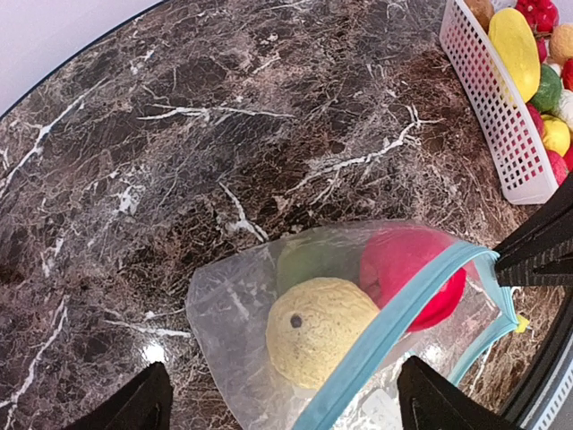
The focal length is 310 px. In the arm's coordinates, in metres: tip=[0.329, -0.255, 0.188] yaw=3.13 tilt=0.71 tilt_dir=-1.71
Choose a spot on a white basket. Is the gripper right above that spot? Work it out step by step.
White basket: pixel (508, 127)
Spot straight below the gripper: (271, 349)
Error right in the picture ≈ 0.271 m
Error up in the picture ≈ 0.194 m
Picture right, in the arm's axes = (cos(yaw), sin(yaw)) = (cos(3.13), sin(3.13)) = (-1.000, 0.012)
Picture up, in the arm's axes = (-sin(yaw), cos(yaw)) = (-0.012, -1.000)
Move = error right × picture right + error up × picture up = 0.271 × (-1.000, 0.012) + 0.194 × (-0.012, -1.000) = (-0.273, -0.191) m
New position = tip + move = (0.329, -0.255) + (-0.273, -0.191) = (0.056, -0.446) m
Distance to move = √((-0.273)² + (-0.191)²) = 0.333 m
Lined up (within 0.02 m)? 0.333 ≥ 0.02, so no
